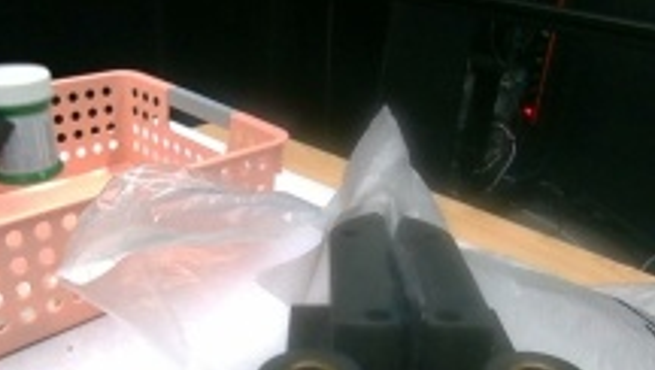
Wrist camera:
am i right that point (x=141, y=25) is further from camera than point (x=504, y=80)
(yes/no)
No.
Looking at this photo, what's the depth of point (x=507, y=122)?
About 2.07 m.
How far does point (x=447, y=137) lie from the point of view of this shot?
About 1.83 m.
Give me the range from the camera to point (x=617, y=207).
About 1.88 m.
